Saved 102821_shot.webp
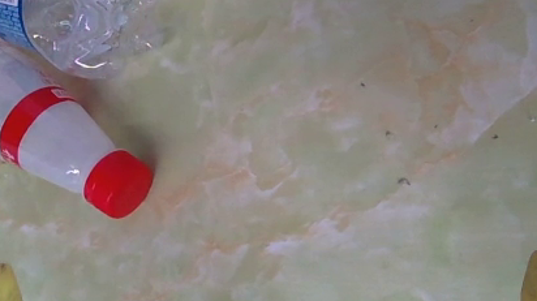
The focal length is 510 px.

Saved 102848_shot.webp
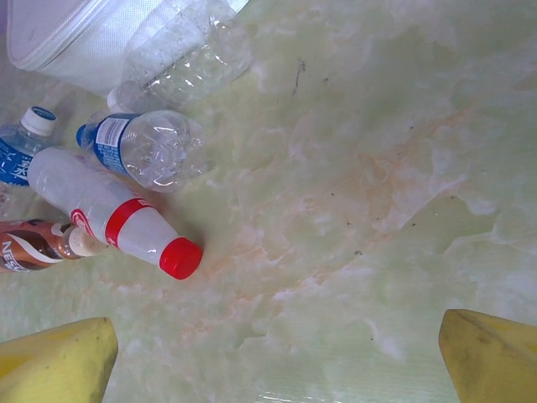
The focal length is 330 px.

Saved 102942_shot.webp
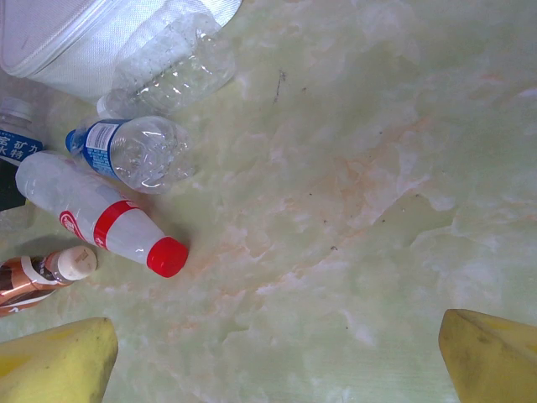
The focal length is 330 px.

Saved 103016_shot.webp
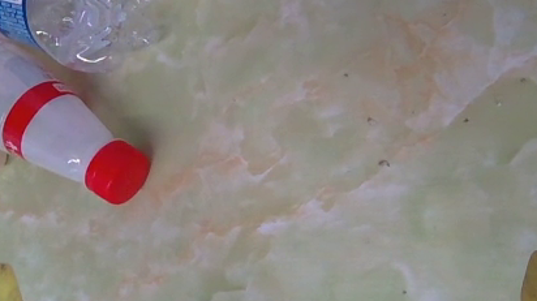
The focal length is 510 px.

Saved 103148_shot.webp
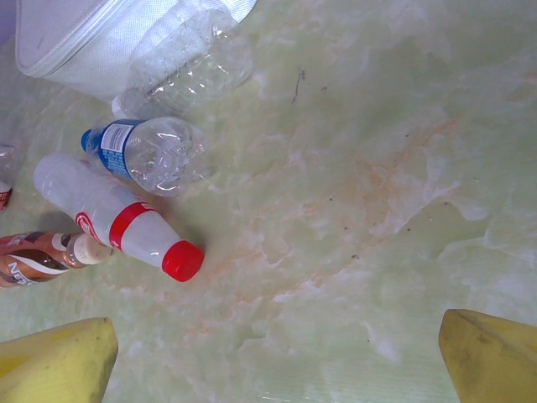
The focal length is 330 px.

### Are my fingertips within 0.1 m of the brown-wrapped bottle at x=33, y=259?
No.

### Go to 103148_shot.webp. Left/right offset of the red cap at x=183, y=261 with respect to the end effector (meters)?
Left by 0.070 m.

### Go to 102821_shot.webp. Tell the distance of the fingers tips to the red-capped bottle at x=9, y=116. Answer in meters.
0.212 m.

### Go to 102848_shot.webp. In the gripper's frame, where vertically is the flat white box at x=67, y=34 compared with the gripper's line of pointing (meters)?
Up by 0.086 m.

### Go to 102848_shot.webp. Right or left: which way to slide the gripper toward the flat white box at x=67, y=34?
Left.

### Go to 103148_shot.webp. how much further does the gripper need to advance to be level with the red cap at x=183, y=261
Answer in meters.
0.144 m.

